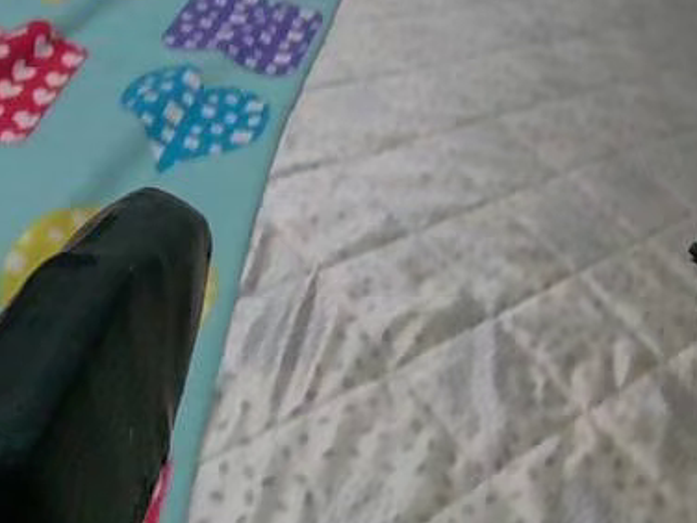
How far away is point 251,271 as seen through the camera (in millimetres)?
552

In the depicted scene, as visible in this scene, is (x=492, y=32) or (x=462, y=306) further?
(x=492, y=32)

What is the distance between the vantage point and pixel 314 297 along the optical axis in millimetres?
552

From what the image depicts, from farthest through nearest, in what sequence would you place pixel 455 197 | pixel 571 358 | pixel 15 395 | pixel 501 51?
pixel 501 51, pixel 455 197, pixel 571 358, pixel 15 395

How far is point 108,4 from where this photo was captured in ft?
2.36

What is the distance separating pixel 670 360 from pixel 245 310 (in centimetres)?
33.1

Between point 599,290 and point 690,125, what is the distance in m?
0.34

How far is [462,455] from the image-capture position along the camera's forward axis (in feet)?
1.62

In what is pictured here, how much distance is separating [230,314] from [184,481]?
4.71 inches

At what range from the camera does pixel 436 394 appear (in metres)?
0.52

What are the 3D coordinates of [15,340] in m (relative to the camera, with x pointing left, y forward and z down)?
(0.027, 0.065, 0.006)

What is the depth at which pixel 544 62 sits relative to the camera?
859mm

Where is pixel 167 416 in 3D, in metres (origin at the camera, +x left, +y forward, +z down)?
(0.021, 0.091, 0.018)

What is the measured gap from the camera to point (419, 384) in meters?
0.52

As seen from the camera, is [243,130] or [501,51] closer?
[243,130]

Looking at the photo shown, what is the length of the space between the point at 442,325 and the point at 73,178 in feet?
0.96

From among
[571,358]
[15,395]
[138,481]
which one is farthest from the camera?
[571,358]

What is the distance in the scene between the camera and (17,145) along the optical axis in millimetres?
575

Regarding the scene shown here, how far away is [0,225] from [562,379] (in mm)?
406

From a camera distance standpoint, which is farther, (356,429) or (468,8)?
(468,8)

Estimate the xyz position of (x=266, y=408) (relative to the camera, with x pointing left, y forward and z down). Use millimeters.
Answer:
(51, 485, 91)

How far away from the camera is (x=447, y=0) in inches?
35.58

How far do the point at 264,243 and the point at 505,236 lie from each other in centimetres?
20.9
